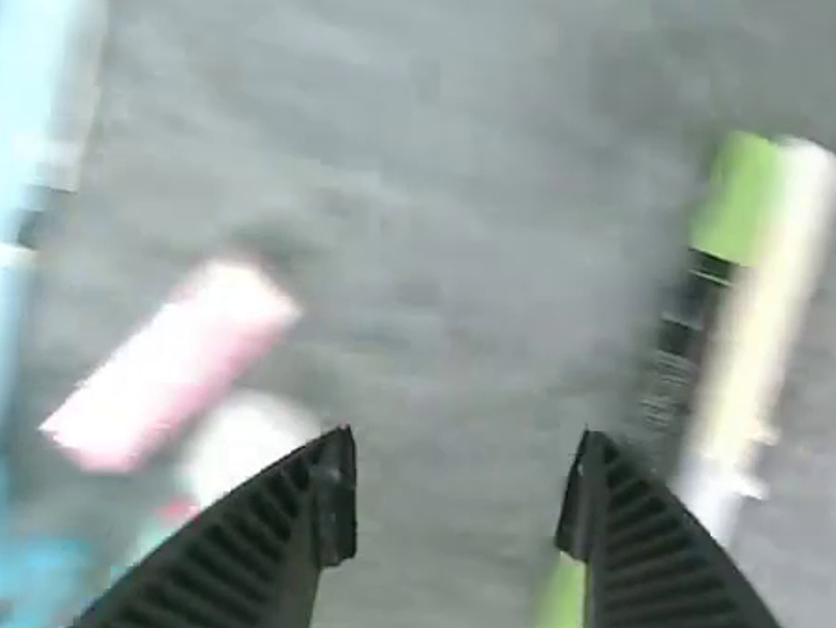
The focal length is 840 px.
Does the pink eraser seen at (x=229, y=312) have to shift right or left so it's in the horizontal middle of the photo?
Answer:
Right.
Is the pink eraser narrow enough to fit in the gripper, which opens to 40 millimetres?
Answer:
Yes.
